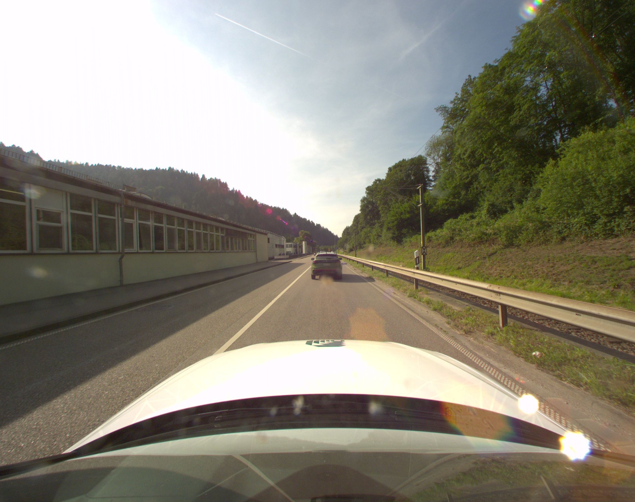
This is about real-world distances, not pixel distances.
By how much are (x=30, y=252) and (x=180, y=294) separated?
4.25 m

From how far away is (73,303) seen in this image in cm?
662

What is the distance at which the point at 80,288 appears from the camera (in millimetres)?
8762

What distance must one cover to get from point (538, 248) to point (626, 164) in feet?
18.6

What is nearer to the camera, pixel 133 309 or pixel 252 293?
pixel 133 309

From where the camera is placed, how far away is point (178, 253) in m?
14.6

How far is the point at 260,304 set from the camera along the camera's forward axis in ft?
22.9

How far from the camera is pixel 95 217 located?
932 cm

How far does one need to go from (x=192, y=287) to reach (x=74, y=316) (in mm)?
4635

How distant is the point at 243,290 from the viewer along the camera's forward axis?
9558 millimetres

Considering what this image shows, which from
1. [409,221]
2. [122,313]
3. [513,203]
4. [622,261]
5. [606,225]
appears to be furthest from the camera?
[409,221]

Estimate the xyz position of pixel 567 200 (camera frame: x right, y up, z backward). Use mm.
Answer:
(14102, 2770, -13637)

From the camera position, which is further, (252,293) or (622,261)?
(622,261)

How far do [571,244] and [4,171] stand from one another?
957 inches

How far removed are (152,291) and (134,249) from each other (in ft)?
12.7

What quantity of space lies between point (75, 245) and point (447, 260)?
26.3 meters

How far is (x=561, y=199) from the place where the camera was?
45.3 feet

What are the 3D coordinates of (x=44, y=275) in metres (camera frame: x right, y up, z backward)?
(-8.92, -0.83, -7.63)

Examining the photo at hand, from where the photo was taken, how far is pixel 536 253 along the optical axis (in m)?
14.7

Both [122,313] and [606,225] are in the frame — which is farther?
[606,225]

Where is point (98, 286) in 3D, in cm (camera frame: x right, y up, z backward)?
(-885, -145, -940)

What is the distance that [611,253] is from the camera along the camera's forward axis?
10.8 m

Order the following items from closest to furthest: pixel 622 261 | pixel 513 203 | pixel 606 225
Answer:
pixel 622 261 < pixel 606 225 < pixel 513 203
